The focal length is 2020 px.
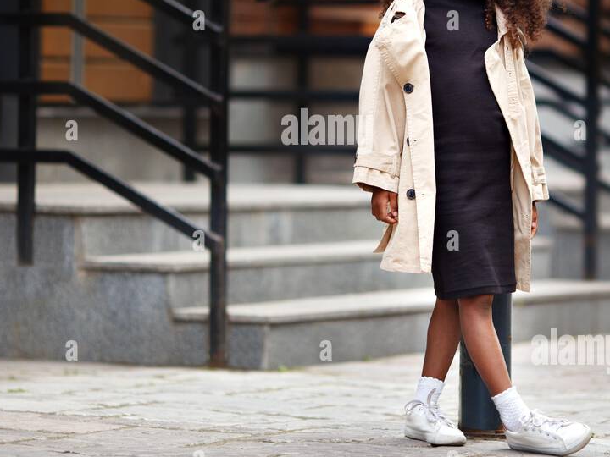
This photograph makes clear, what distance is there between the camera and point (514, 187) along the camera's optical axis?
19.6ft

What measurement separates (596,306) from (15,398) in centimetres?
330

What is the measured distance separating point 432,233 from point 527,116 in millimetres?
473

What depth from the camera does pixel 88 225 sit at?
322 inches

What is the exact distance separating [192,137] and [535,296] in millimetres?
2183

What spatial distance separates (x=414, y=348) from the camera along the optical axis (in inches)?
335

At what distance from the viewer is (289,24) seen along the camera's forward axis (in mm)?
11380

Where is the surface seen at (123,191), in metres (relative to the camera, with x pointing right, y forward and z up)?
(-0.72, 7.98, 0.15)

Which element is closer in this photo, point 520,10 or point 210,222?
point 520,10

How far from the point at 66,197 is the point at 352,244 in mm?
1364

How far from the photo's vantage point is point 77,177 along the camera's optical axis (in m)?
10.1

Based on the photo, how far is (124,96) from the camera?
10371mm

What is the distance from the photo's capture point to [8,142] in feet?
31.7

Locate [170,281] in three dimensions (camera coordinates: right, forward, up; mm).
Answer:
(-531, 8012, -209)

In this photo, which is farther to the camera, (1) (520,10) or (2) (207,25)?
(2) (207,25)

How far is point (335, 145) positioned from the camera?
10.2 meters

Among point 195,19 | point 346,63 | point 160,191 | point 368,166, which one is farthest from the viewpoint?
point 346,63

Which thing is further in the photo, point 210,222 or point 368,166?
point 210,222

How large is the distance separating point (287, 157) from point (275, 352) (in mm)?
3327

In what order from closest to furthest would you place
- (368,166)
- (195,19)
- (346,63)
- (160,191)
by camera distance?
(368,166), (195,19), (160,191), (346,63)

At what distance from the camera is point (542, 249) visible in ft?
31.8

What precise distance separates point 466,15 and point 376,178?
1.84 ft

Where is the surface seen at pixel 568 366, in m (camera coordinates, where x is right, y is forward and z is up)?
(1.07, 8.25, -0.56)
